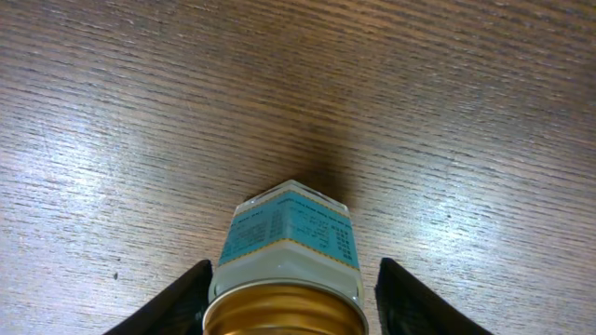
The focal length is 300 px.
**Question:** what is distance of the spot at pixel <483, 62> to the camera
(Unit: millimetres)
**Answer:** About 82 mm from the camera.

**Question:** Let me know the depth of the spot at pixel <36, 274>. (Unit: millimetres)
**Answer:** Depth: 130 mm.

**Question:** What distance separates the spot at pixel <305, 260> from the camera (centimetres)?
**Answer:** Close to 7.1 cm.

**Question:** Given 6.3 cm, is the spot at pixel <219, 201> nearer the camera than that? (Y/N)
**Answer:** N

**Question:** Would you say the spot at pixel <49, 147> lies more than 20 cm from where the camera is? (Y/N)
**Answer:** N

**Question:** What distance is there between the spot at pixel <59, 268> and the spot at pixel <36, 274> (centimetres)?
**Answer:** It comes to 1.2 cm.

